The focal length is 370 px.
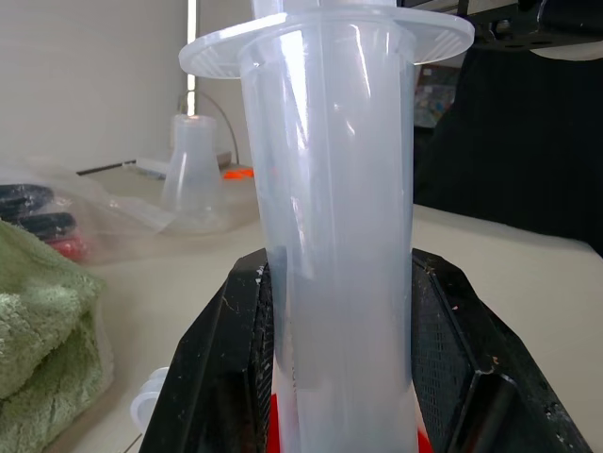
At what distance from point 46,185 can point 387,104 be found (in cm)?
35.2

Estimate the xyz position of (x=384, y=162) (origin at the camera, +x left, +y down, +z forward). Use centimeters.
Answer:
(-1.7, -1.3, 7.6)

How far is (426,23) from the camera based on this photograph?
0.234ft

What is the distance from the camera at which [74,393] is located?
20.1 centimetres

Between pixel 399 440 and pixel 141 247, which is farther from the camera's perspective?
pixel 141 247

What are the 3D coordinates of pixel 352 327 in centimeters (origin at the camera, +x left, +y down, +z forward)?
(-1.1, 2.2, 8.0)

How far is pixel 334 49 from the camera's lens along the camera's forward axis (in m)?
0.07

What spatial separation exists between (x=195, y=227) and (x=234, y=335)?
1.362 feet

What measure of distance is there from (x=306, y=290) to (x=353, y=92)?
0.04m

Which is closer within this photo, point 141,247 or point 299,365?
point 299,365

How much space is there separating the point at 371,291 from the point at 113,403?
8.00 inches

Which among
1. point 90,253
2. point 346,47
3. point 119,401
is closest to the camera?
point 346,47

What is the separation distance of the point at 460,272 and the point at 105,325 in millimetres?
272

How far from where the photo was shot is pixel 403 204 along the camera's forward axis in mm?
80

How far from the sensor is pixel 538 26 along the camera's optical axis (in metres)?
0.10

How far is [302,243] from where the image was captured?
78 mm

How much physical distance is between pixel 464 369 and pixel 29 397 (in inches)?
8.87

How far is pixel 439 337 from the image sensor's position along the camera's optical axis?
0.229 feet

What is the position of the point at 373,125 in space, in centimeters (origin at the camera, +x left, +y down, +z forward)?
(-1.4, -2.0, 7.4)

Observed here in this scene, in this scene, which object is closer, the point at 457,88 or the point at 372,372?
the point at 372,372

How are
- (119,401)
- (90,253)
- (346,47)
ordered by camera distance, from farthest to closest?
(90,253), (119,401), (346,47)

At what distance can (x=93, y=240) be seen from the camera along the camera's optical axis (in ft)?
1.20

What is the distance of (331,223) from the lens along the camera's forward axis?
2.99 inches
